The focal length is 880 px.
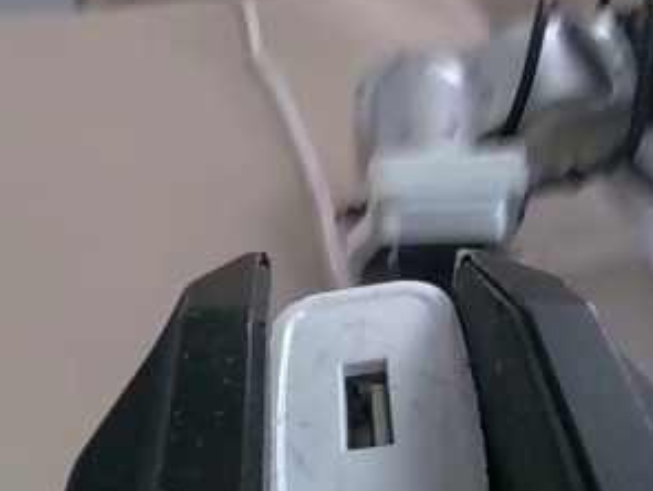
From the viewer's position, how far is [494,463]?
78mm

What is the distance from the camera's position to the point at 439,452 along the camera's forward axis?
0.258 feet

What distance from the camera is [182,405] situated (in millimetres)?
69

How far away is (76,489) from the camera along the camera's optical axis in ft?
0.21

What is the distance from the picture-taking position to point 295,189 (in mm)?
473

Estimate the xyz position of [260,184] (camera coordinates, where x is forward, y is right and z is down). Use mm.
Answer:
(479, -37, -34)

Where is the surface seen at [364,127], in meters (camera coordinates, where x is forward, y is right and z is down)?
(0.375, 0.016, -0.051)

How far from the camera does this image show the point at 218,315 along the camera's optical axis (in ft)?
0.26

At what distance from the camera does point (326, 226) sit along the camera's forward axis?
17.47 inches

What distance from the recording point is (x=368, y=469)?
0.258 ft

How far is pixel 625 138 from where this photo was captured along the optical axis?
397 millimetres

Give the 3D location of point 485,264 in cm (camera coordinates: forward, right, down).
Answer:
(9.2, 1.6, 0.2)

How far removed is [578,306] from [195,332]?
0.112ft
